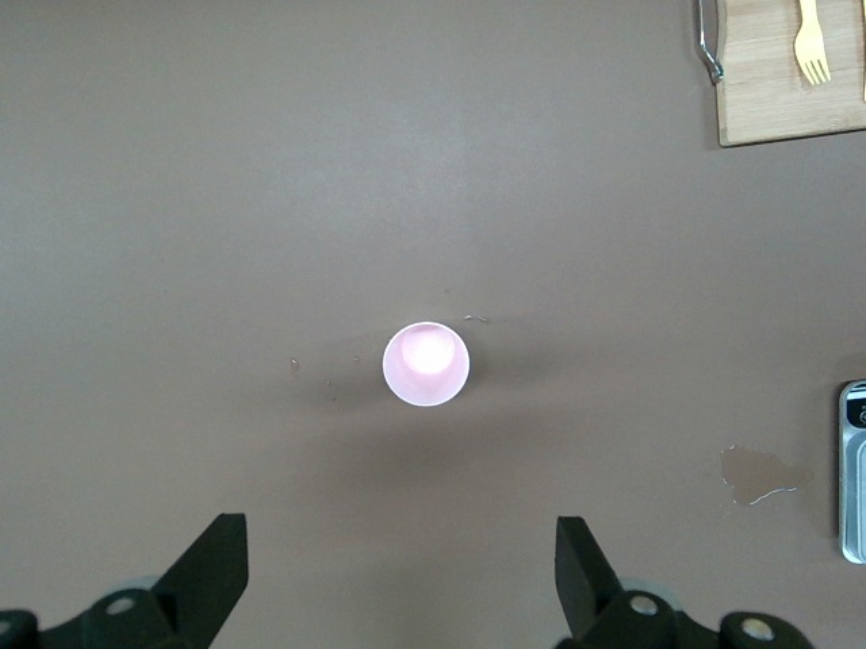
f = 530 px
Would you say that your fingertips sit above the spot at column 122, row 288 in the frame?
No.
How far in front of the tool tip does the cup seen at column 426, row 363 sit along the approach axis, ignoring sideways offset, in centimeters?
About 37.9 cm.
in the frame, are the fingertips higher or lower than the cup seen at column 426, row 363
Lower.
